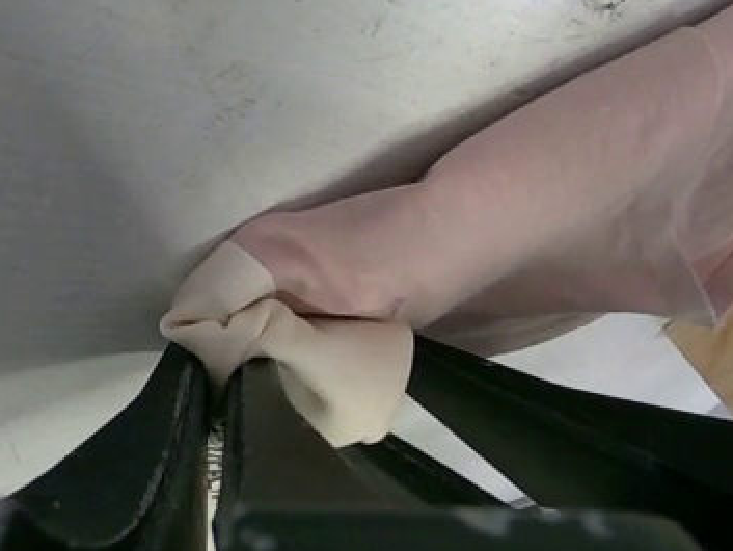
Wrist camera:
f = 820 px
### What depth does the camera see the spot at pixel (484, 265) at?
about 6.6 inches

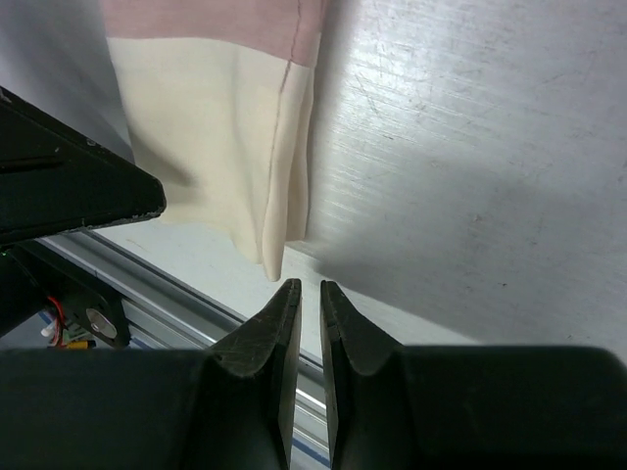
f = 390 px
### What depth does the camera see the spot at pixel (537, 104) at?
about 3.6 inches

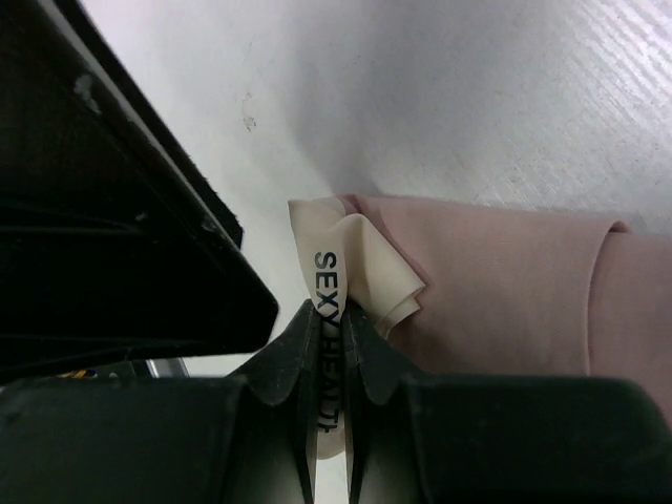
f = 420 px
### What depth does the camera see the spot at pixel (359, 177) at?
about 5.8 inches

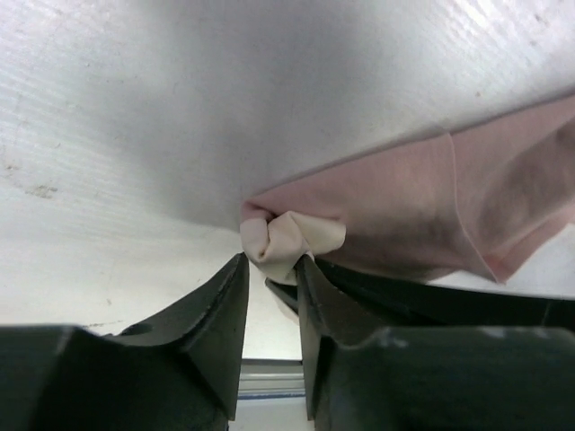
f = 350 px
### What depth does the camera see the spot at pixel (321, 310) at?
about 3.4 inches

